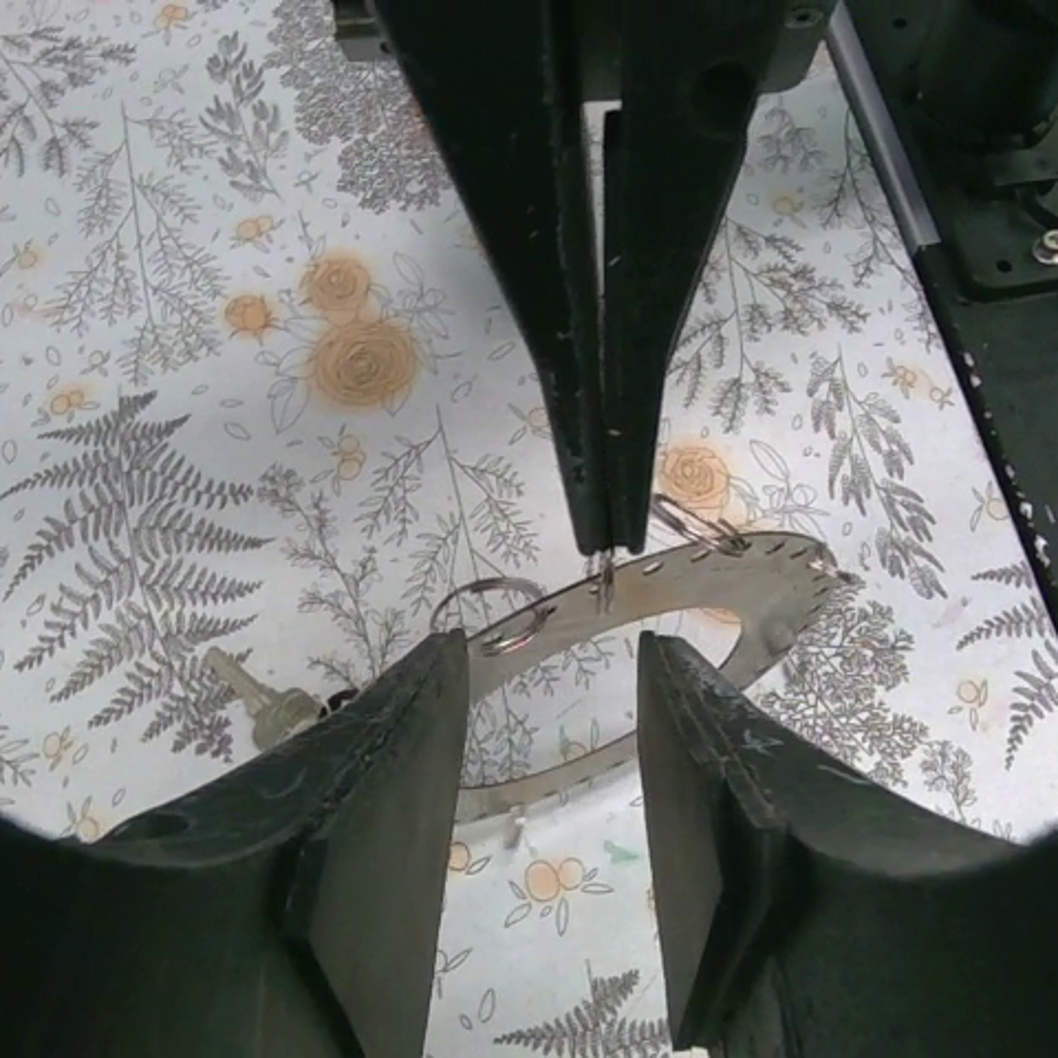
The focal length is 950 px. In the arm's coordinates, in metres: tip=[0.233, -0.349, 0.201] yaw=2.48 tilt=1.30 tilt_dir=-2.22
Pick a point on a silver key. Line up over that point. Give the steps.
Silver key: at (283, 710)
Going straight down, the gripper lands at: (573, 823)
Offset right in the image ≈ -0.102 m
Offset up in the image ≈ 0.038 m
Image right, in the arm's axes = (cos(yaw), sin(yaw)) = (cos(2.48), sin(2.48)) = (-0.789, 0.614)
Image up, in the arm's axes = (-sin(yaw), cos(yaw)) = (-0.614, -0.789)
Move = offset right · image right + offset up · image up = -0.102 · (-0.789, 0.614) + 0.038 · (-0.614, -0.789) = (0.057, -0.093) m
Target = tip + move = (0.233, -0.349) + (0.057, -0.093) = (0.290, -0.442) m
Distance to move = √(0.057² + (-0.093)²) = 0.109 m
Already lined up (within 0.02 m)? 0.109 ≥ 0.02, so no
